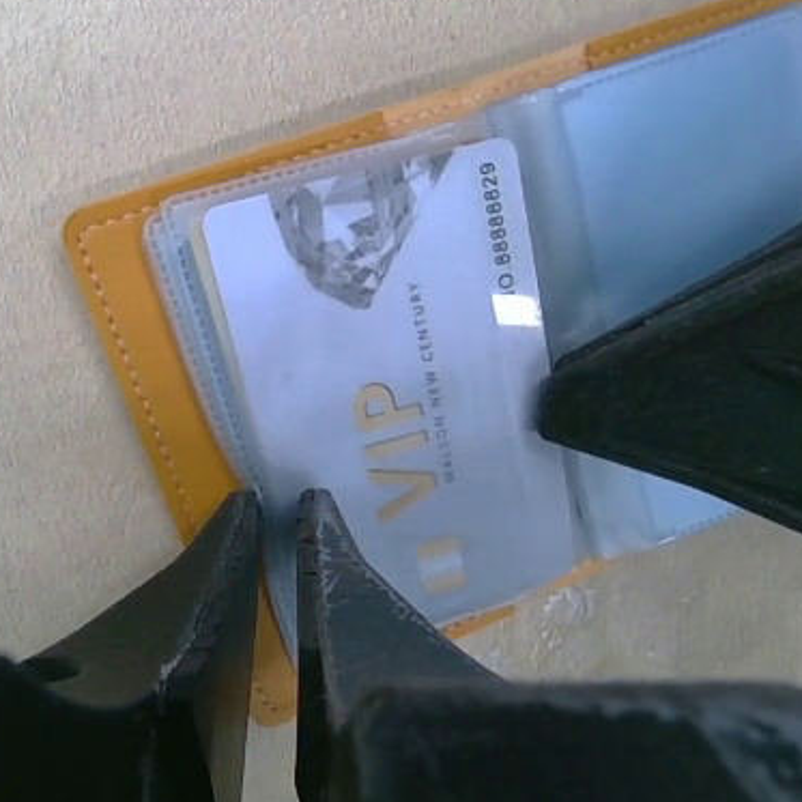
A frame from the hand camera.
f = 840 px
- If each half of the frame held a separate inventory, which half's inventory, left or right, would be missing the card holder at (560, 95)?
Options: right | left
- left
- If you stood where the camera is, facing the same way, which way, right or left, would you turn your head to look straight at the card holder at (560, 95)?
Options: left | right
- right
